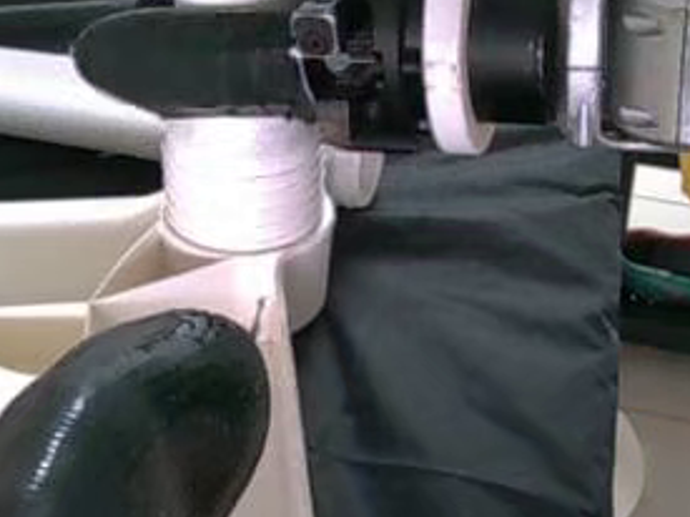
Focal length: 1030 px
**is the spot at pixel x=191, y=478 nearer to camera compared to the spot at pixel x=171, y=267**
yes

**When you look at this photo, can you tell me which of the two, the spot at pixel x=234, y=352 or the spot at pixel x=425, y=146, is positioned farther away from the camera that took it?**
the spot at pixel x=425, y=146

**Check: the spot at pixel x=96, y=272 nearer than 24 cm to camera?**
no

